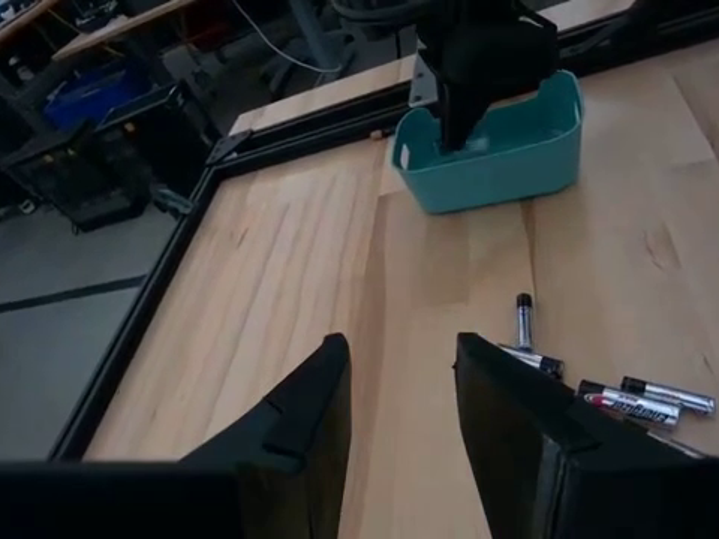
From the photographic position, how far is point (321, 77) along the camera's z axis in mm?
2711

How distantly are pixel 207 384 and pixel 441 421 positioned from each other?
0.696ft

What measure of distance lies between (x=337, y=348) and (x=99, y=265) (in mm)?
2752

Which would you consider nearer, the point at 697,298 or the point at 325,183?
the point at 697,298

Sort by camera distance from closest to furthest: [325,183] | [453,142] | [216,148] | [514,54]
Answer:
[514,54], [453,142], [325,183], [216,148]

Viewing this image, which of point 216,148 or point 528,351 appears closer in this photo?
point 528,351

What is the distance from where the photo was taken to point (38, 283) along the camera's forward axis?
265.0cm

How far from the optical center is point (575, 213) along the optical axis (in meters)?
0.38

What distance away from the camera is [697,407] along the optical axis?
0.26m

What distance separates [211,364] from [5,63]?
11.811ft

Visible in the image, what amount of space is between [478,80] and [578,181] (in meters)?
0.16

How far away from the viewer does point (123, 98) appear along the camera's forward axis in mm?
2720

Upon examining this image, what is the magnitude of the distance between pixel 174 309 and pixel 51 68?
3.34 m

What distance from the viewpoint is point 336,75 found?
2620 mm

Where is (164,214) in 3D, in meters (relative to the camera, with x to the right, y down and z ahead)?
(-1.057, -0.295, 2.594)

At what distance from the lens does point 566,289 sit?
13.31 inches

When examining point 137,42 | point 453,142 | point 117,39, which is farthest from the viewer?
point 137,42

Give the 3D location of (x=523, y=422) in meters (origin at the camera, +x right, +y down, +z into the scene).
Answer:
(0.023, 0.022, 0.069)

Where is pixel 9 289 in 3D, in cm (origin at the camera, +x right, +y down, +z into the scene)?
(-202.2, 11.7, 273.4)

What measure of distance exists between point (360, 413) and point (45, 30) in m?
3.79

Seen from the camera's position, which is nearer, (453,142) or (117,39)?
(453,142)

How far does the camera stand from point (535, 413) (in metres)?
0.07

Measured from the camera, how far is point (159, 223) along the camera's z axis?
2535 mm
